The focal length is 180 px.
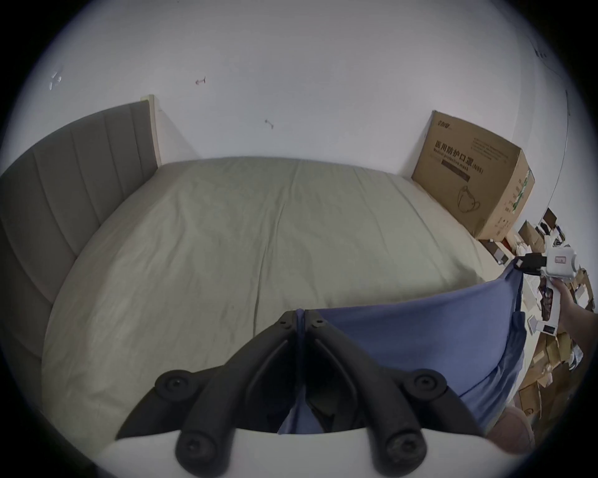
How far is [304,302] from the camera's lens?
27.2 centimetres

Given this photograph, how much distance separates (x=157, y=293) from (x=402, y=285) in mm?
466

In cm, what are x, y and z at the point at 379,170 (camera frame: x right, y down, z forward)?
(46.6, -40.1, 90.9)

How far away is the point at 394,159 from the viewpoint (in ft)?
2.907

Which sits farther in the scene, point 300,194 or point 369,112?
point 369,112

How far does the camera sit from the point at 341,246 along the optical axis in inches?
15.08

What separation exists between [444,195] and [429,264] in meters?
0.654

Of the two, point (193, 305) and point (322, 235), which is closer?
point (193, 305)

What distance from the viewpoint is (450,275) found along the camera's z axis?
1.162 feet

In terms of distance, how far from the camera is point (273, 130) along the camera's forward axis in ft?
2.380

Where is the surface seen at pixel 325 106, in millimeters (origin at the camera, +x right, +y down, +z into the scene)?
(125, -624, 671)

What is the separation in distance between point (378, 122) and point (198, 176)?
89.5 centimetres

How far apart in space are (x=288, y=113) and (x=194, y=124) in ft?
1.485

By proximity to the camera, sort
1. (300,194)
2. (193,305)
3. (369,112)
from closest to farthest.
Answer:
(193,305) < (300,194) < (369,112)

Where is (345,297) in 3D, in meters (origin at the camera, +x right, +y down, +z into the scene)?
(0.080, 0.098, 0.288)

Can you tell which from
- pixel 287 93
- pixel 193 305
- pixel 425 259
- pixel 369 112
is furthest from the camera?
pixel 369 112

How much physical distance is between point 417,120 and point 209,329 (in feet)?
4.125

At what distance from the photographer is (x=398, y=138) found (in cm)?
79.7

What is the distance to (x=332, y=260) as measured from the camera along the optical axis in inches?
13.72

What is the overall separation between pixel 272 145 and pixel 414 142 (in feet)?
2.742

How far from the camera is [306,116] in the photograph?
0.699m

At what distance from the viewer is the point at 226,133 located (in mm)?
694

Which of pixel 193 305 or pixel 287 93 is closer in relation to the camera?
pixel 193 305
